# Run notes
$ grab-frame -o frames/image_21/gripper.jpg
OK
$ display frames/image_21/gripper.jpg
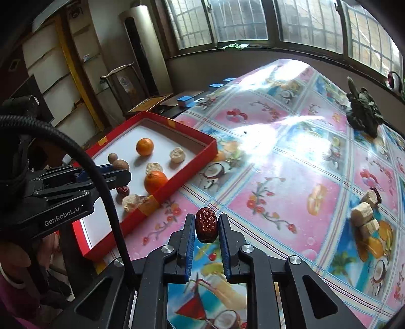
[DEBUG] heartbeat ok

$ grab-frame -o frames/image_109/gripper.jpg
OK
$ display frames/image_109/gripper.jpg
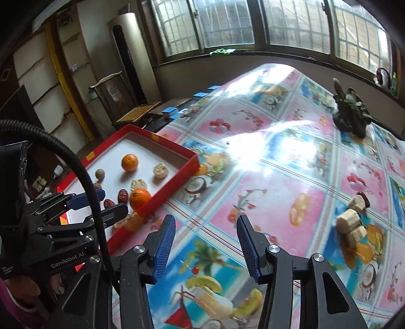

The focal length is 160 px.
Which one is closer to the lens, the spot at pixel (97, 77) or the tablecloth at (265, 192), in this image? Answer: the tablecloth at (265, 192)
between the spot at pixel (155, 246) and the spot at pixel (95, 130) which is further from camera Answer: the spot at pixel (95, 130)
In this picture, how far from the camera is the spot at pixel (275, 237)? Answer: about 0.162 m
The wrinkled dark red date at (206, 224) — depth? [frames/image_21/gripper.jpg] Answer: about 0.112 m
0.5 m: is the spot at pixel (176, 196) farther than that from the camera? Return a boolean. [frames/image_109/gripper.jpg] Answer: false
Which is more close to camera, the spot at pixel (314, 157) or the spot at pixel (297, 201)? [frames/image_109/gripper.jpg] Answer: the spot at pixel (297, 201)
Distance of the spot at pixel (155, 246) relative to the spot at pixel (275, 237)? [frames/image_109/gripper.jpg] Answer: about 0.144 m
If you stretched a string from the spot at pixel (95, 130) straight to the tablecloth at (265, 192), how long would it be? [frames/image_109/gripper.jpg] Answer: about 2.079 m
